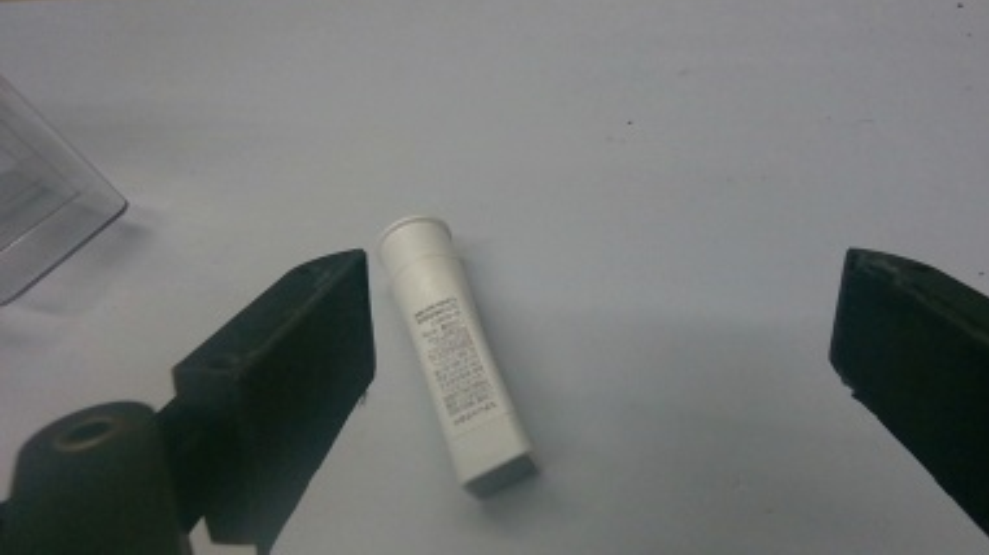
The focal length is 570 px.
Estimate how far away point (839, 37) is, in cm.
25.1
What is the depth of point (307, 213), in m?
0.238
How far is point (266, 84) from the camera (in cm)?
31.1
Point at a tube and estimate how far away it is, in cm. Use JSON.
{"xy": [455, 361], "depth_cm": 15.8}
